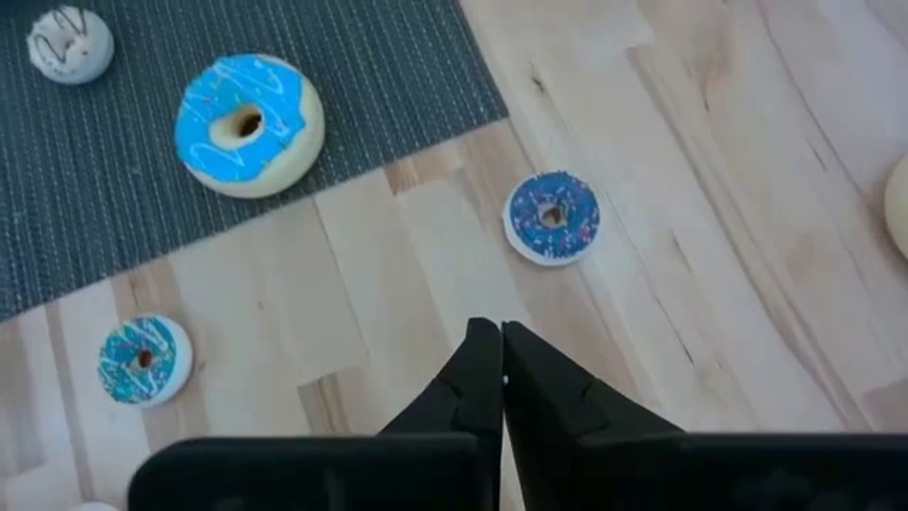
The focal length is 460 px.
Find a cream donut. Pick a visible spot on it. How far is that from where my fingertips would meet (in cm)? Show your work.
Where the fingertips would meet: pixel (499, 338), depth ≈ 10.9 cm
Cream donut: pixel (250, 118), depth ≈ 26.3 cm
Ahead = object depth − fingertip depth = 26.3 − 10.9 = 15.4 cm
Right of the fingertips ≈ -12.8 cm
Down from the fingertips ≈ -10.0 cm
Distance = √(ahead² + right² + down²) = √(15.4² + (-12.8)² + (-10.0)²) = 22.4 cm
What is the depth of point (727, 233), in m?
0.240
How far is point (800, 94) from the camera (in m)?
0.249
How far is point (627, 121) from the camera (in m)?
0.257
